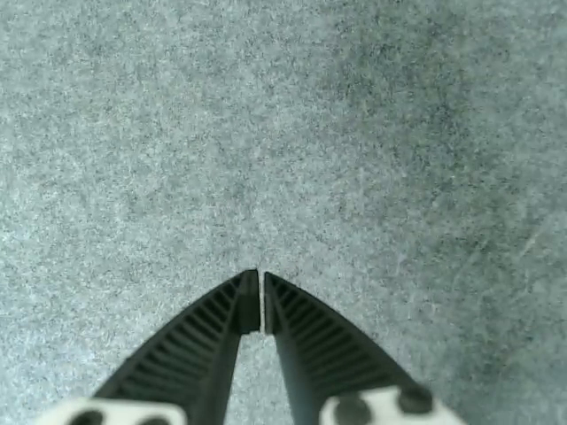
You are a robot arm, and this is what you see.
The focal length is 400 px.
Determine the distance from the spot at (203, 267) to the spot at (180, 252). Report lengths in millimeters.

Around 18 mm.

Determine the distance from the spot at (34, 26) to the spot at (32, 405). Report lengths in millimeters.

Around 261 mm.

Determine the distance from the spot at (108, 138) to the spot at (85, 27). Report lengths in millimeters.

Around 70 mm.

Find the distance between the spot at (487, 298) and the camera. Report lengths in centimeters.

Around 24.9 cm.

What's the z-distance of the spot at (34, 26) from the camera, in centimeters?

Around 25.5 cm.

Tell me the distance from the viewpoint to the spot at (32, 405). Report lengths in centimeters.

Around 28.8 cm.

